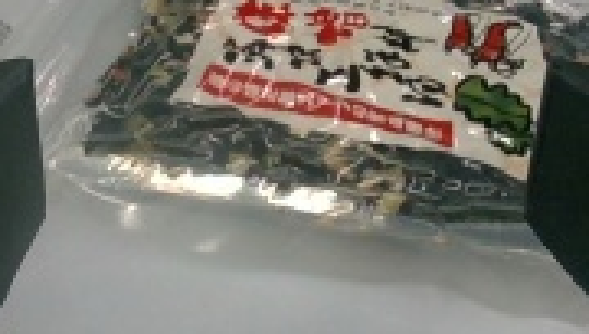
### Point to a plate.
I don't see any plate in this image.

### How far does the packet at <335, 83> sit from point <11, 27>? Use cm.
Taking depth into account, point <11, 27> and the packet at <335, 83> are 12.6 centimetres apart.

